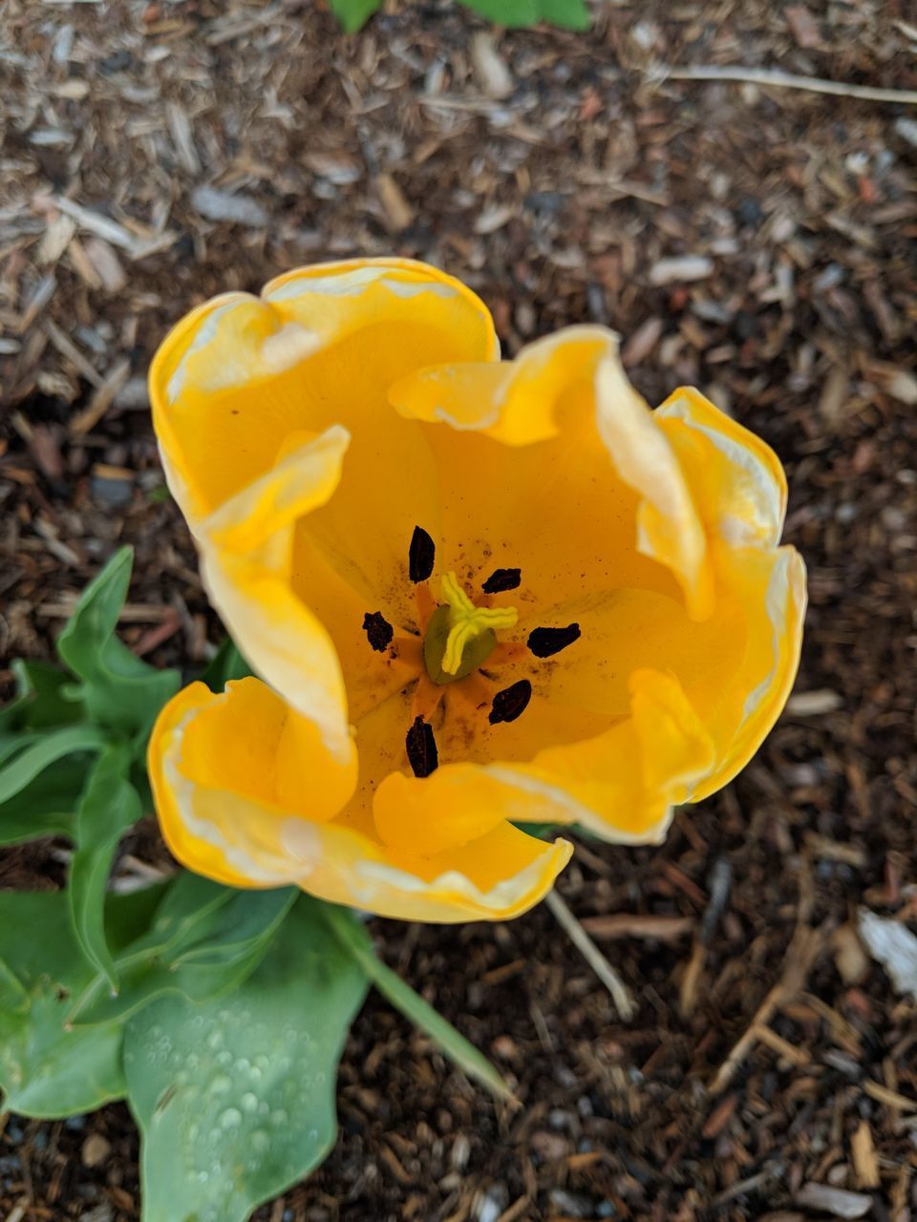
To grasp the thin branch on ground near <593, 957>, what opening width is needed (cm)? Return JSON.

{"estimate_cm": 0.4}

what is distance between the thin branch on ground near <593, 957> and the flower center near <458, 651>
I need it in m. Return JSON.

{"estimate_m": 0.142}

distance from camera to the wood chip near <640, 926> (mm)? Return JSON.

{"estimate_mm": 411}

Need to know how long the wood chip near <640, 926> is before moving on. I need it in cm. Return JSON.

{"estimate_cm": 2.5}

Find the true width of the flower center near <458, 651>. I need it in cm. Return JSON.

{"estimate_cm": 3.4}

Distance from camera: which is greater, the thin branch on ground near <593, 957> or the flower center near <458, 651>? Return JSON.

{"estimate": "thin branch on ground"}

